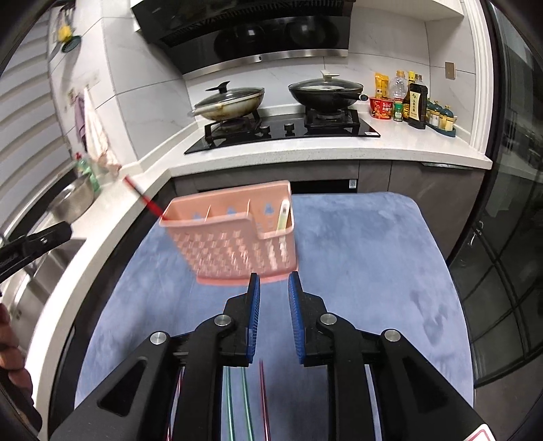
Query: From this vantage point, how far off is the point at (x=328, y=291) (cm)? A rough figure will do.
Result: 32
Query: what is distance of the point at (x=383, y=225) to the camera
Answer in cm. A rough figure will do.
Result: 40
Query: Distance of the point at (x=235, y=127) from the lens (cm)? A rough figure will do.
Result: 86
Query: What's the camera depth reading for the point at (x=307, y=331) (cm)? A rough figure will do.
Result: 7
Query: Compare the depth of the point at (x=265, y=156) and the point at (x=157, y=148). Which is farther?
Result: point at (x=157, y=148)
Query: Camera distance of the point at (x=305, y=243) (cm)? A rough figure will do.
Result: 40
Query: What distance is there between the point at (x=305, y=243) and the point at (x=157, y=148) (cm)? A rough figure will do.
Result: 79
Query: What's the distance between the point at (x=328, y=291) and the point at (x=307, y=331) (cm)? A rough figure will do.
Result: 27
